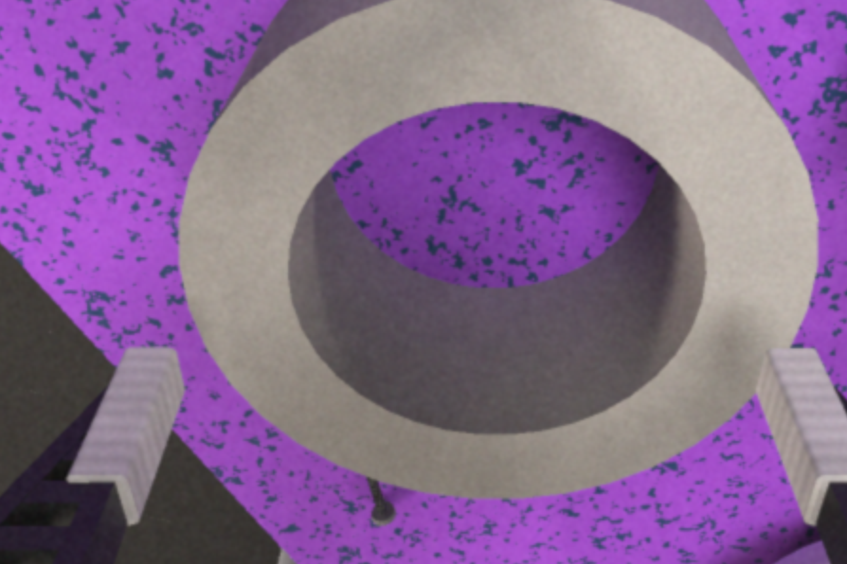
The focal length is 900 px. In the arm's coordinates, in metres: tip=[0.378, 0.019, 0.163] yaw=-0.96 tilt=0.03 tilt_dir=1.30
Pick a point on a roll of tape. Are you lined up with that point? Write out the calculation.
Roll of tape: at (518, 352)
Going straight down, the gripper lands at: (474, 154)
Gap right in the picture: about 0.011 m
Gap up in the picture: about -0.038 m
Picture right, in the arm's axes = (cos(yaw), sin(yaw)) = (cos(-0.96), sin(-0.96)) = (0.574, -0.819)
Picture up, in the arm's axes = (-sin(yaw), cos(yaw)) = (0.819, 0.574)
Move = gap right * picture right + gap up * picture up = 0.011 * (0.574, -0.819) + (-0.038) * (0.819, 0.574) = (-0.025, -0.031) m
Goal = tip + move = (0.378, 0.019) + (-0.025, -0.031) = (0.353, -0.012) m
Distance to move = sqrt((-0.025)^2 + (-0.031)^2) = 0.040 m
Lined up (within 0.02 m)? 0.040 >= 0.02, so no
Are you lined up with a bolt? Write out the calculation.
Bolt: at (381, 508)
Going straight down, the gripper lands at: (474, 154)
Gap right in the picture: about -0.025 m
Gap up in the picture: about -0.116 m
Picture right, in the arm's axes = (cos(yaw), sin(yaw)) = (cos(-0.96), sin(-0.96)) = (0.574, -0.819)
Picture up, in the arm's axes = (-sin(yaw), cos(yaw)) = (0.819, 0.574)
Move = gap right * picture right + gap up * picture up = -0.025 * (0.574, -0.819) + (-0.116) * (0.819, 0.574) = (-0.109, -0.046) m
Goal = tip + move = (0.378, 0.019) + (-0.109, -0.046) = (0.269, -0.027) m
Distance to move = sqrt((-0.109)^2 + (-0.046)^2) = 0.118 m
Lined up (within 0.02 m)? 0.118 >= 0.02, so no
